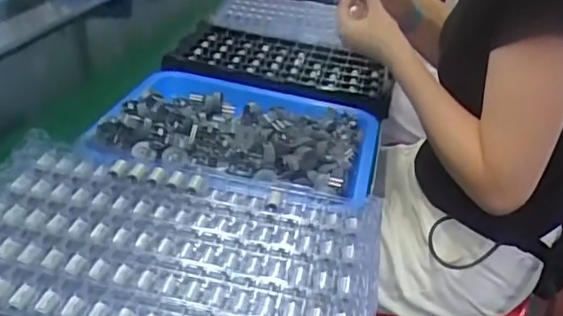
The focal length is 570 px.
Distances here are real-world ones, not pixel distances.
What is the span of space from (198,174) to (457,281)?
1.450 ft

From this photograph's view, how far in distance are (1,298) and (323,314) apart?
0.239 metres

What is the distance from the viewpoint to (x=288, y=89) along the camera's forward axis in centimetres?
86.8

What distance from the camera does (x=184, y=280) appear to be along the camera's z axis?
0.465 m

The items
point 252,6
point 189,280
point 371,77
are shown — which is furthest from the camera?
point 252,6

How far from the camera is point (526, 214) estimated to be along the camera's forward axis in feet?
2.589

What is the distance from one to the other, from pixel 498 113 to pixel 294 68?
35.4cm

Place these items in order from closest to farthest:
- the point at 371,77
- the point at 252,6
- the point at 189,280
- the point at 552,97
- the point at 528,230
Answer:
1. the point at 189,280
2. the point at 552,97
3. the point at 528,230
4. the point at 371,77
5. the point at 252,6

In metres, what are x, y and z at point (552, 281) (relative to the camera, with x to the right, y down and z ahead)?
(0.409, 0.186, 0.855)

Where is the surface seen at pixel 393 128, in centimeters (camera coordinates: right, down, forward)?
(23.8, -6.3, 120.9)

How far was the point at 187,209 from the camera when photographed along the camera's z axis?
1.771 feet

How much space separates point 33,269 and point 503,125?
54.6 cm

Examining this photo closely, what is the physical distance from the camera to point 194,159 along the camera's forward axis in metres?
0.631

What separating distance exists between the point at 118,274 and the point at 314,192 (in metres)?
0.222

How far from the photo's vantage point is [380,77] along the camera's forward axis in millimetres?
951

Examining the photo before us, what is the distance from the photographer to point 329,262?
49.1cm

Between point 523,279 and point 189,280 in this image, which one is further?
point 523,279

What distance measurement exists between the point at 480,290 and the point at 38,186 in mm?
615

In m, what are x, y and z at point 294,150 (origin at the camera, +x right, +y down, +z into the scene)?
(0.015, -0.009, 0.654)

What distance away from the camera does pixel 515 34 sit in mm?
720

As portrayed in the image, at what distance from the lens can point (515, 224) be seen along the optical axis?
79.4 cm

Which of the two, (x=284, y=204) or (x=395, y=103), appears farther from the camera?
(x=395, y=103)

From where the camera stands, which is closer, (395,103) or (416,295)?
(416,295)
